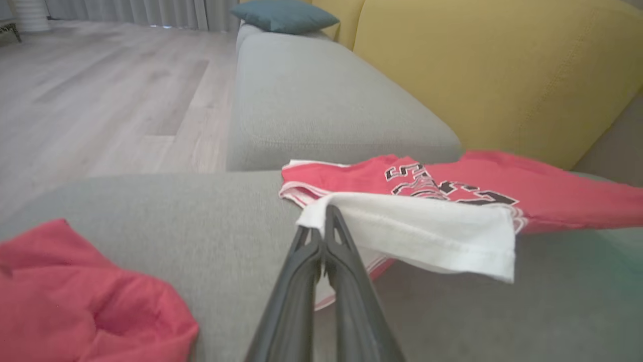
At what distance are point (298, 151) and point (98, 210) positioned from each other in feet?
1.041

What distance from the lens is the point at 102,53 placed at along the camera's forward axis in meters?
1.741

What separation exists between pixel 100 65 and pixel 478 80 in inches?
85.38

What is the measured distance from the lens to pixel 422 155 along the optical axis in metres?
0.561

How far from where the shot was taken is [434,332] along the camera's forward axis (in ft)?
0.615

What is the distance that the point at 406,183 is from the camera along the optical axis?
10.98 inches

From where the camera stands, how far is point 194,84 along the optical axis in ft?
4.910

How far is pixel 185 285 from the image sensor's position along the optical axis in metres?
0.193

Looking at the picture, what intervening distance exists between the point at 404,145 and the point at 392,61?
24.49 inches

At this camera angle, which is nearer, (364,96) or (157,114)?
(364,96)

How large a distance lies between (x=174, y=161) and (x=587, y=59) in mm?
1168

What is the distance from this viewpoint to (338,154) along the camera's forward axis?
507mm

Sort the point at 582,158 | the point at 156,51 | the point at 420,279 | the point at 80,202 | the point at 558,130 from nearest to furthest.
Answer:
the point at 420,279 < the point at 80,202 < the point at 558,130 < the point at 582,158 < the point at 156,51

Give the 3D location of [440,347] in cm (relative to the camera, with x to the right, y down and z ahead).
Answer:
(8.9, 11.6, 18.0)

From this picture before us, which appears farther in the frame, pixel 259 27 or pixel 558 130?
pixel 259 27

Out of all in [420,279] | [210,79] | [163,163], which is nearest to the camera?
[420,279]

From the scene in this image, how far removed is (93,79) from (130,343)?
1886 mm

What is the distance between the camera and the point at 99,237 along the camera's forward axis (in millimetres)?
219

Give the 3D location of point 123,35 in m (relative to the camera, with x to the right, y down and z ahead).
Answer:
(-1.866, -1.474, 2.201)

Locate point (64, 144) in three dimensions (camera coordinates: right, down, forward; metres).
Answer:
(-0.979, -0.184, 0.884)

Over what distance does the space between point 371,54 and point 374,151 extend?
858 millimetres

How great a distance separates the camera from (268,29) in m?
1.298

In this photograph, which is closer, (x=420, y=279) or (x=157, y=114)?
(x=420, y=279)
